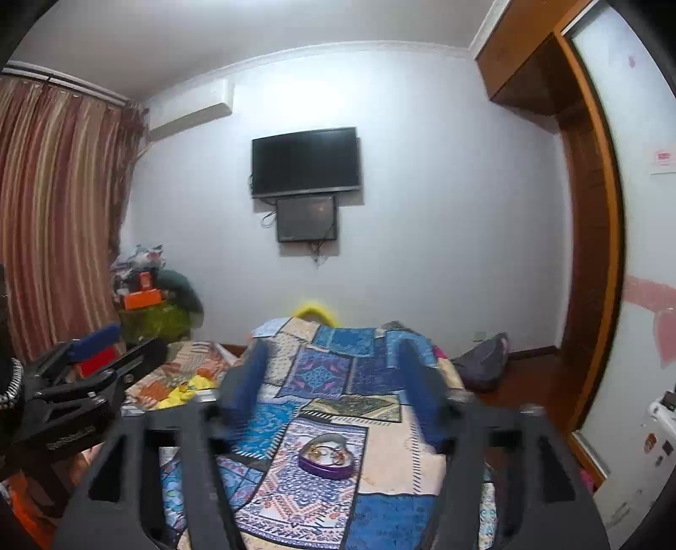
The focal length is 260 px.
Less than 0.7 metres from the camera: is that where the surface at x=191, y=123 is? (Y/N)
N

Less than 2.8 metres from the camera: is that where the surface at x=427, y=114 is? (Y/N)
Y

Less than 3 metres from the camera: is that where the surface at x=290, y=218 is? (Y/N)
Y

Less than 0.9 metres from the camera: is that where the surface at x=498, y=119 is? (Y/N)
N

Less than 0.76 metres from the camera: is that where the surface at x=438, y=477 is? (Y/N)
Y

Less than 3 metres from the camera: is that where the surface at x=178, y=89 is? (Y/N)
Y

What's the camera's distance to the surface at x=246, y=202? I need it in metres.
The surface at x=246, y=202 sits 1.74 metres from the camera.

